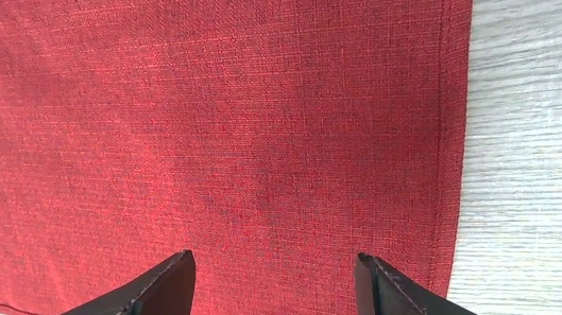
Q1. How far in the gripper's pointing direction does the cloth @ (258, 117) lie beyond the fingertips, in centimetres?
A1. 7.0 cm forward.

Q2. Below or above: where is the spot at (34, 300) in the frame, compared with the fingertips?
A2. Below.

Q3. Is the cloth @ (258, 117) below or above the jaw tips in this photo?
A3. Above.

